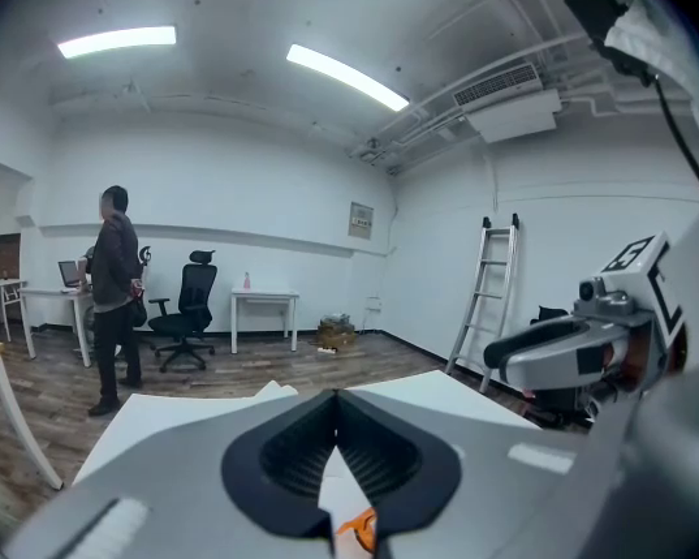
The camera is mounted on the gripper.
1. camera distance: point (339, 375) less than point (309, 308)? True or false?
True
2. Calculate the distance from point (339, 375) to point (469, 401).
~4.9 feet
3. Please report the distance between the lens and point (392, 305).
~10.0 feet
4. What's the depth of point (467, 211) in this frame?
~7.0 feet
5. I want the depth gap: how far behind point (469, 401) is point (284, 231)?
~6.4 feet
